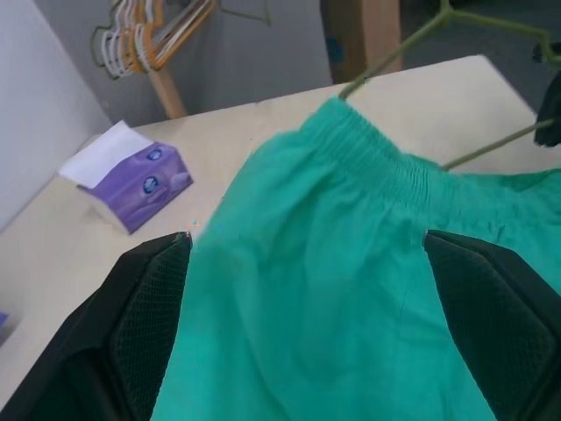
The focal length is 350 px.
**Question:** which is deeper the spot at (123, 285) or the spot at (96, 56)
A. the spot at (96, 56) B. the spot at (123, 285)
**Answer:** A.

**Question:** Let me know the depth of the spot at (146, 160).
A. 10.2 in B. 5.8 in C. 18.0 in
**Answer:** C.

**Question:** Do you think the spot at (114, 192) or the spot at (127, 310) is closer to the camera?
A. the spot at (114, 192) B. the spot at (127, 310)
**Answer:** B.

